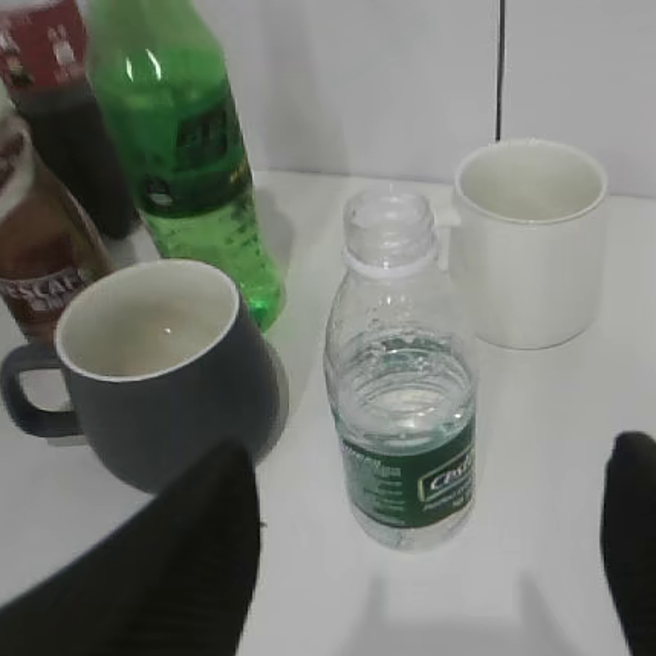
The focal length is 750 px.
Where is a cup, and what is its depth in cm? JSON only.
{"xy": [135, 396], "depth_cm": 30.2}
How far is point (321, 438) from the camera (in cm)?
37.3
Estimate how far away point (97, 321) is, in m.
0.340
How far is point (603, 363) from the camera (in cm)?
40.4
